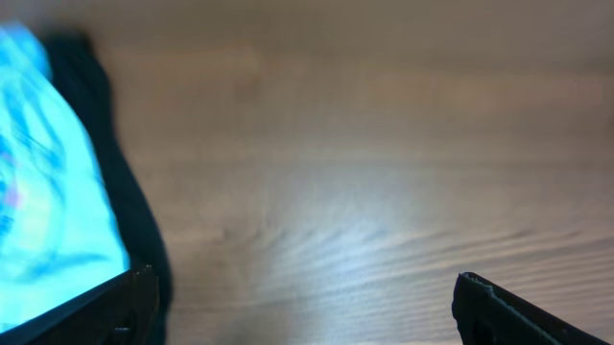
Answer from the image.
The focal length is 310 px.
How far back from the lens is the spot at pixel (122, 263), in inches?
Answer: 12.2 in
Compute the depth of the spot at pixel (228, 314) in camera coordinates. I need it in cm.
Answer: 33.3 cm
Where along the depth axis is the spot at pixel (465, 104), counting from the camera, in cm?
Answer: 45.7 cm
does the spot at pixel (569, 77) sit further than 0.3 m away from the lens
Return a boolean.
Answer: true
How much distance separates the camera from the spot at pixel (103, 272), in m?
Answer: 0.299 m
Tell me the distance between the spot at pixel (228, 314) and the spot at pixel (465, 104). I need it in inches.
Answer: 16.7 in
